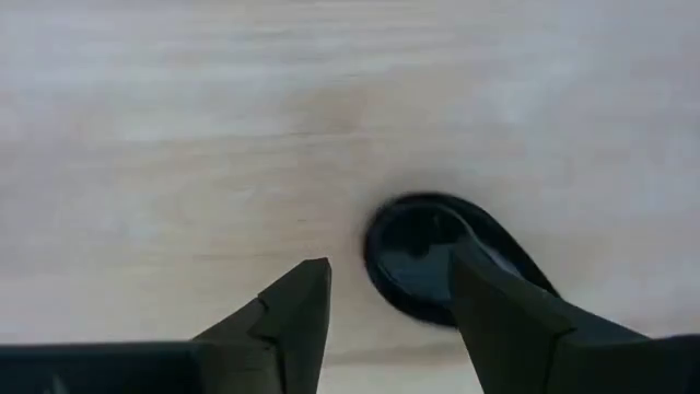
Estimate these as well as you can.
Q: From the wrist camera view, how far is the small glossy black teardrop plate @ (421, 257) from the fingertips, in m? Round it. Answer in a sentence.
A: Measured at the fingertips, my distance to the small glossy black teardrop plate @ (421, 257) is 0.04 m.
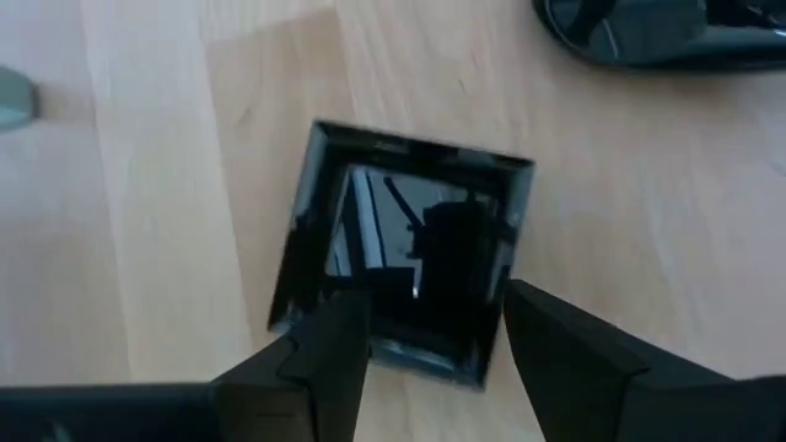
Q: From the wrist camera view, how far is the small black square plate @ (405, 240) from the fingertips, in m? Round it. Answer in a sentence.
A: Measured at the fingertips, my distance to the small black square plate @ (405, 240) is 0.02 m.
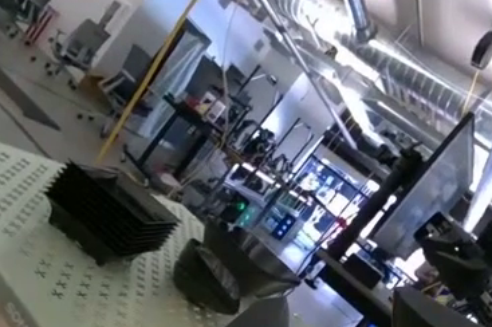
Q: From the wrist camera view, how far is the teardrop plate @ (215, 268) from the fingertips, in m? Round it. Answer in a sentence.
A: Measured at the fingertips, my distance to the teardrop plate @ (215, 268) is 0.24 m.
